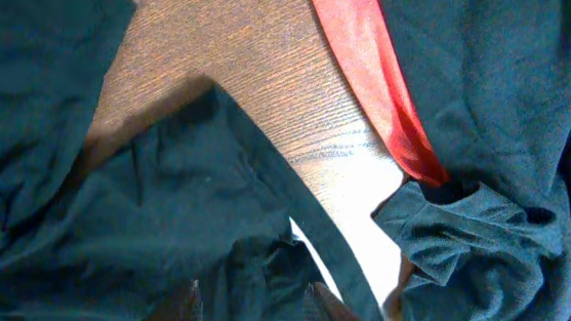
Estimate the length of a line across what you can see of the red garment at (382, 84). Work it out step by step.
True size ≈ 3.1 cm
Edge pixels: (355, 96), (403, 77)
Size in the image = √((403 - 355)² + (96 - 77)²) = 52 px
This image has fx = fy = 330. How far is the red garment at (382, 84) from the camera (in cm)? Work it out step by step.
Depth = focal length × true size / size in the image = 330 × 3.1 / 52 = 19.7 cm
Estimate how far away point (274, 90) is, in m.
0.224
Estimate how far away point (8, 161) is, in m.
0.243
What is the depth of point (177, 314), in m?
0.071
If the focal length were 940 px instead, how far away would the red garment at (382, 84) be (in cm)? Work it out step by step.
Depth = focal length × true size / size in the image = 940 × 3.1 / 52 = 56.0 cm
